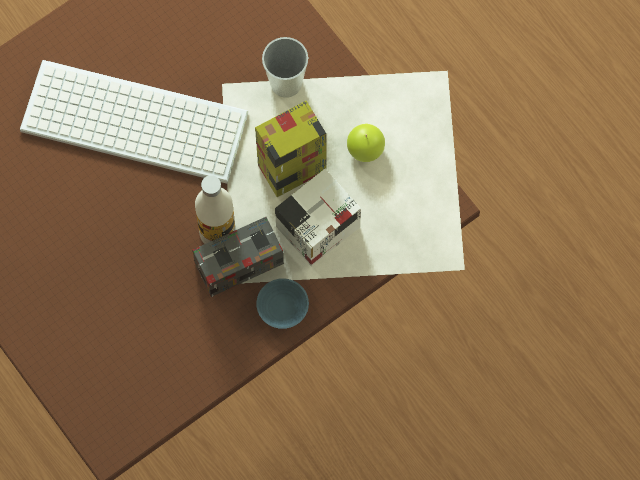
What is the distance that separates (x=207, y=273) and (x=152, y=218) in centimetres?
16.8

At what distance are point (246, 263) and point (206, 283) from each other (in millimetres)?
79

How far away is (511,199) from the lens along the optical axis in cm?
483.5

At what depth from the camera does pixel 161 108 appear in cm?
386.8

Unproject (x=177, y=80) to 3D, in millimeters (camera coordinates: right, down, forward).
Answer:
(-239, -268, 3899)

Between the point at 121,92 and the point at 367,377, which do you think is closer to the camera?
the point at 121,92

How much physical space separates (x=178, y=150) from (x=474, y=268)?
1115 millimetres

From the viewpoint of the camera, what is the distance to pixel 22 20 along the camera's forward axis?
496.3 centimetres

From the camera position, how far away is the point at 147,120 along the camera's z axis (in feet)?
12.658

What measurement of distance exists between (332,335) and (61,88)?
42.34 inches

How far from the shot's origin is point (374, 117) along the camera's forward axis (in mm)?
3877

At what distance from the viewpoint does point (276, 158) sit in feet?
12.025

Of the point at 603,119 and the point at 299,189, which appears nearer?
the point at 299,189

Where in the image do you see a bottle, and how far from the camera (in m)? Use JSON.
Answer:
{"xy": [214, 210], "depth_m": 3.652}

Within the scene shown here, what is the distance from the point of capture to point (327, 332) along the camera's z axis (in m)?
4.746

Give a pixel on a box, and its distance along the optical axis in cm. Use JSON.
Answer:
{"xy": [238, 256], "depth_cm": 372.5}

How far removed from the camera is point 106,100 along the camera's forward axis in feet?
12.696

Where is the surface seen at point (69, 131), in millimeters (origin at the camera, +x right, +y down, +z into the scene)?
(-415, -180, 3852)
